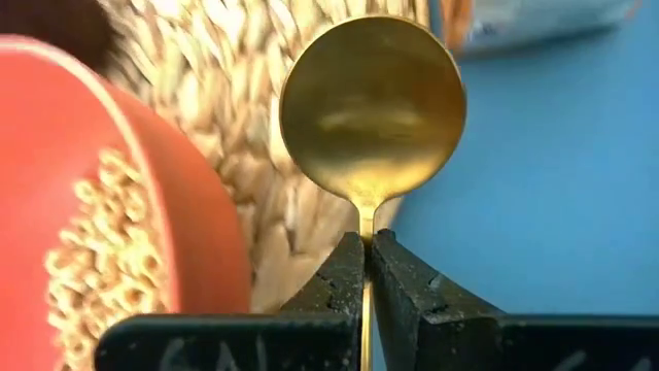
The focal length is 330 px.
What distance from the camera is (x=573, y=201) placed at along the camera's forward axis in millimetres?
114

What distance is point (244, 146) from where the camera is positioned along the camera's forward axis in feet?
0.492

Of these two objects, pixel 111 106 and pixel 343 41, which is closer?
pixel 111 106

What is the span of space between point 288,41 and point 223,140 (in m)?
0.053

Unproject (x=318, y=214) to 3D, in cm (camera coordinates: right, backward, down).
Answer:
(-0.5, -13.4, 1.1)

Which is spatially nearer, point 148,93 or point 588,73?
point 588,73

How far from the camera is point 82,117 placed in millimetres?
117

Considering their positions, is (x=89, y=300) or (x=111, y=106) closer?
(x=111, y=106)

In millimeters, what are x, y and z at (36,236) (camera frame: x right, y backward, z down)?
(-122, -136, 20)

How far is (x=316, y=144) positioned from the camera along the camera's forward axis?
0.107 m

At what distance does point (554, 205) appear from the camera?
0.116 meters

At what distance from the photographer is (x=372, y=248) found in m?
0.092

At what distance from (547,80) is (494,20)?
0.041 m

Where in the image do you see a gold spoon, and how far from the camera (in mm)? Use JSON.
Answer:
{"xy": [372, 103], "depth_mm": 103}

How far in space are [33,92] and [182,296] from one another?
0.089m

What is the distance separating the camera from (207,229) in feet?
0.279

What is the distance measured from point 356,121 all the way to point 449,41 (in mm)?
50

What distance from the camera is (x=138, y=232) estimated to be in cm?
11.7
